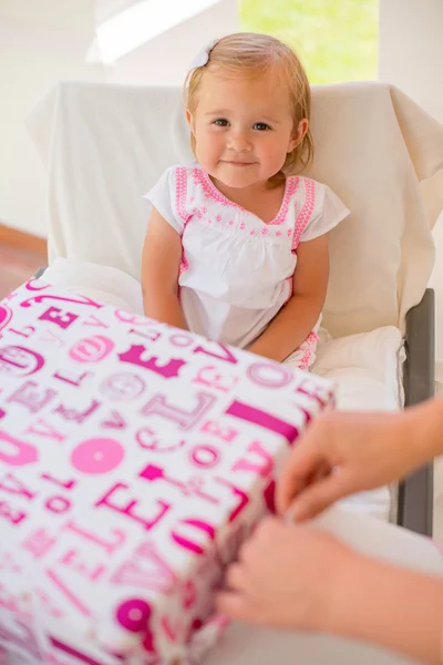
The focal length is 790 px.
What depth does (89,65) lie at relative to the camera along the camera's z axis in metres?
2.02

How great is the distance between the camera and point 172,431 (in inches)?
25.2

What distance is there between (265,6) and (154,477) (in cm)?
181

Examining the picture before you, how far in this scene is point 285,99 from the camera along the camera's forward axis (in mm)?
1118

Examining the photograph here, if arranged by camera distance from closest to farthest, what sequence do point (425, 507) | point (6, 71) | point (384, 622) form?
point (384, 622) < point (425, 507) < point (6, 71)

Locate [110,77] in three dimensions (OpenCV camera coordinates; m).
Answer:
(-0.28, -0.65, 2.02)

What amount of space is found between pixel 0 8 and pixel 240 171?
4.23 feet

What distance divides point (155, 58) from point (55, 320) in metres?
1.46

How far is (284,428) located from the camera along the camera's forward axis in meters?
0.64

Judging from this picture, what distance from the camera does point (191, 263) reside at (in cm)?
123

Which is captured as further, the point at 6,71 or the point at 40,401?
the point at 6,71

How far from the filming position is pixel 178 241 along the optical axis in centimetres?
122

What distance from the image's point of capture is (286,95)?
1.12 metres

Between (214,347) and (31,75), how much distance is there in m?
1.54

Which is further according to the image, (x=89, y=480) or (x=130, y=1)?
(x=130, y=1)

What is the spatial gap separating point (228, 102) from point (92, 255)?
15.4 inches

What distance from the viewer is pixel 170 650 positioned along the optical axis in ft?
1.86

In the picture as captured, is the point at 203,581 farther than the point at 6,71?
No

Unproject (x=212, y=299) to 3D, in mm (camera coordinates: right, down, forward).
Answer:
(-15, -51, 1229)

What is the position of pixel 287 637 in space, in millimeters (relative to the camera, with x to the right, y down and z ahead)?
(55, 253, 656)

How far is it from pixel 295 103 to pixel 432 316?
420 millimetres

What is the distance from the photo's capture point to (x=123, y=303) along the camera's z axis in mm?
1283

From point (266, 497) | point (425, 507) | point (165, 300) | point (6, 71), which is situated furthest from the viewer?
point (6, 71)
